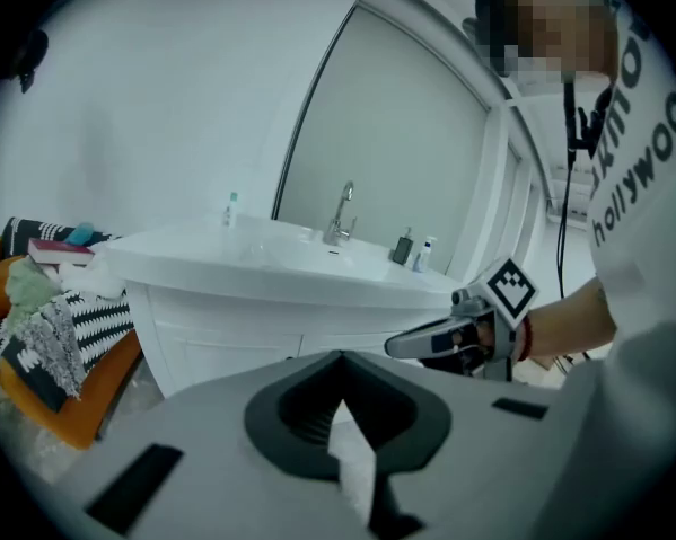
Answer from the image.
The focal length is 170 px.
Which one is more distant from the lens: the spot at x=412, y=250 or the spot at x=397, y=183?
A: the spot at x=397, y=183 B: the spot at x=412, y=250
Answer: B
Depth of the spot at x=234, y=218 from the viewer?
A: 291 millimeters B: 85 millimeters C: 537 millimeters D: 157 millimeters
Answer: C
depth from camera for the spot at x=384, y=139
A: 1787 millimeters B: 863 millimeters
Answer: B
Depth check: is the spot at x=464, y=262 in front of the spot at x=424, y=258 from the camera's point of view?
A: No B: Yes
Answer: A
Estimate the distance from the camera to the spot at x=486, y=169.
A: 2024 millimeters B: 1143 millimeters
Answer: B
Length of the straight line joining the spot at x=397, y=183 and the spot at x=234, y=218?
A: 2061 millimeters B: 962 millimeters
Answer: B
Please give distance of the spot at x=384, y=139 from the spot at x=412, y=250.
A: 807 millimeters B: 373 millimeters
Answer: A
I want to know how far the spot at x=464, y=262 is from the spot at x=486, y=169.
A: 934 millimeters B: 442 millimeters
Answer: A
